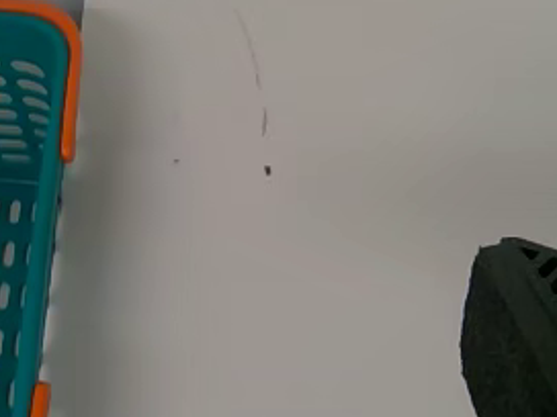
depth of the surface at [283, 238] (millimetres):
485
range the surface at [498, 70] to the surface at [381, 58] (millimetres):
79
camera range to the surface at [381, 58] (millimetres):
546
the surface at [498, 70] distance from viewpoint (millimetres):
548
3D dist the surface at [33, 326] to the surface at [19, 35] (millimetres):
195
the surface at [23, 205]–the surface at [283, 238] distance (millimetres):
252
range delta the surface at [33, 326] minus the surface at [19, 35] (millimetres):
-94
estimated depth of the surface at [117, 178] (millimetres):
496
